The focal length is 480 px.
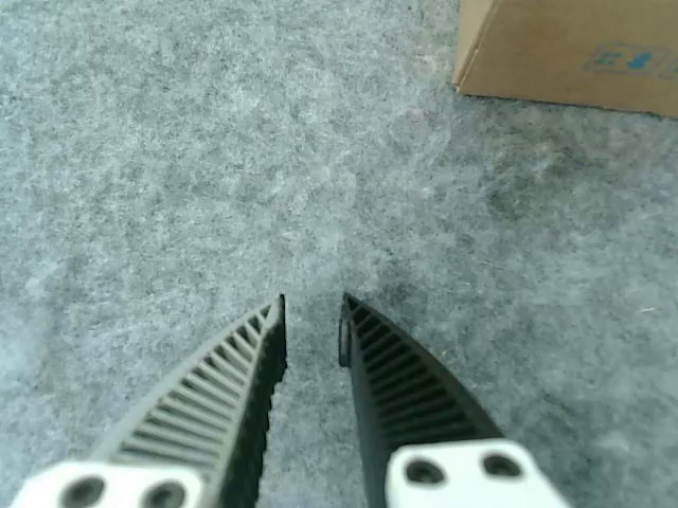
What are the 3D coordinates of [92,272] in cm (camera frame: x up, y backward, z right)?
(-0.4, -16.2, -8.3)

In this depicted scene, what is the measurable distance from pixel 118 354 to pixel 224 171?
70 millimetres

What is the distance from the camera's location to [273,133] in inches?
6.65

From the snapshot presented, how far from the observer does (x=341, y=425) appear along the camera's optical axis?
0.15 metres

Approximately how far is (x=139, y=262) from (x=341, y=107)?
8.8 cm

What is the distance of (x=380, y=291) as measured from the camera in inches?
6.21

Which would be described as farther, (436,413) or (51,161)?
(51,161)

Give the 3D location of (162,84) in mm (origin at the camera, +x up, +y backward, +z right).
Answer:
(64, -174, -64)

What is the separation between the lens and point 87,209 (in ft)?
0.55

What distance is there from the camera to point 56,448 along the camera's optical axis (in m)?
0.15

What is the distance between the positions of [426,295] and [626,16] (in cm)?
9.6

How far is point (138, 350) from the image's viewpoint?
0.514 ft

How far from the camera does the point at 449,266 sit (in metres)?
0.16

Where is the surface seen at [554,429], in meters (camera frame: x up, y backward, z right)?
(-0.052, -0.148, 0.066)

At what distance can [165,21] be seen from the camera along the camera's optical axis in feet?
0.59

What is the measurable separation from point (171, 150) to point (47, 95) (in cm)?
5.3

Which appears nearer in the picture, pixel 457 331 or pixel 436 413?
pixel 436 413

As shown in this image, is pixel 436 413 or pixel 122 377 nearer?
pixel 436 413

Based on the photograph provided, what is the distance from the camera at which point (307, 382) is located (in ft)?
0.50

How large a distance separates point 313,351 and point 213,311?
0.117 ft

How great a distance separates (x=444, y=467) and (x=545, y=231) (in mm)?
109
